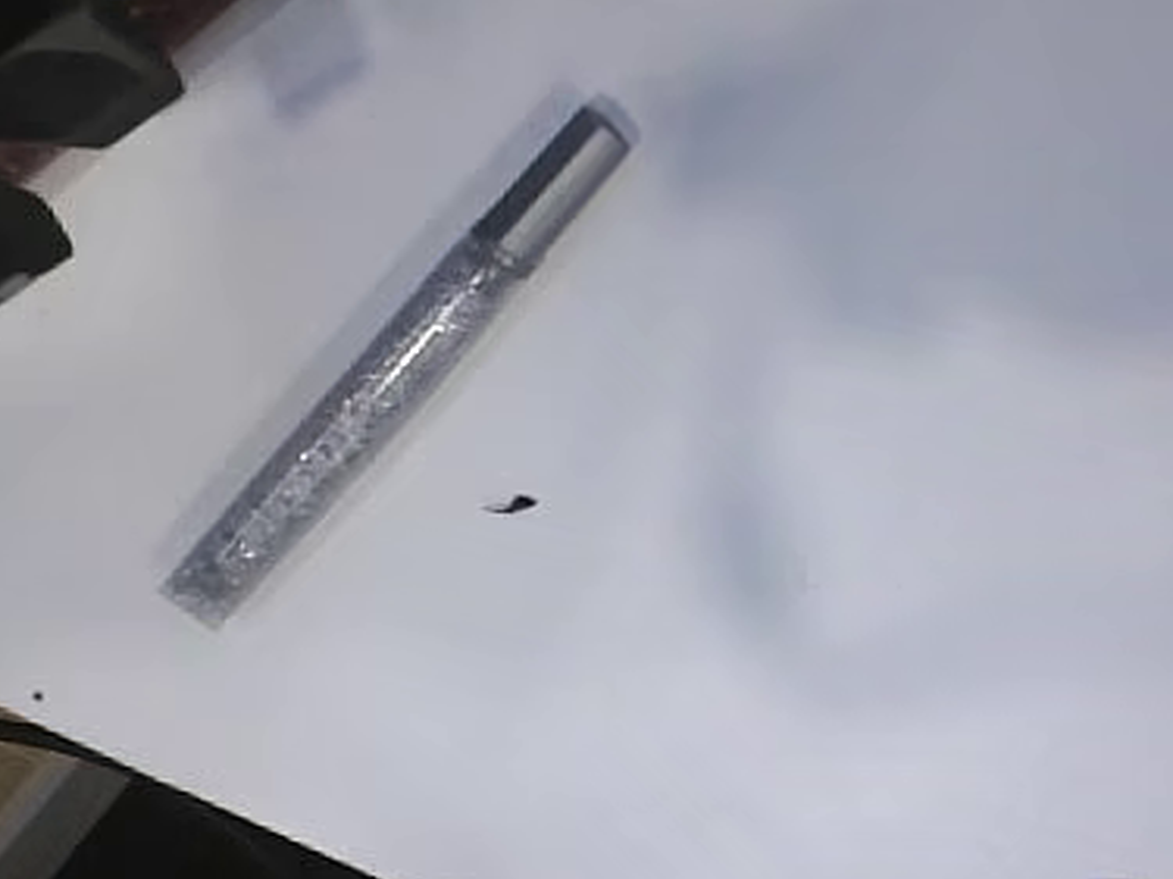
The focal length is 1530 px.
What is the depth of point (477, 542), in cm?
31.2
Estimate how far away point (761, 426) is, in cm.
30.2
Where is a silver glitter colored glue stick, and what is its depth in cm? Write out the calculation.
Location: (433, 333)
Edge pixels: (189, 611), (612, 125)
Size in the image = √((612 - 189)² + (611 - 125)²) = 644 px
Physical size ≈ 12.8 cm
Depth = focal length × physical size / size in the image = 1530 × 12.8 / 644 = 30.4 cm
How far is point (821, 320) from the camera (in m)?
0.30
